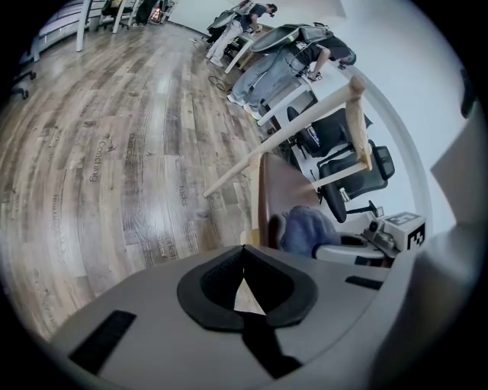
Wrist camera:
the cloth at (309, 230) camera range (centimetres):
14.9
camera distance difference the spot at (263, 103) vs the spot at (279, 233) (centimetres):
153.7
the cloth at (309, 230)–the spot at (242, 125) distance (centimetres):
118.9
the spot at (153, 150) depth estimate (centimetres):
46.9
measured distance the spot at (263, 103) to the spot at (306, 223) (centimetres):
231.6
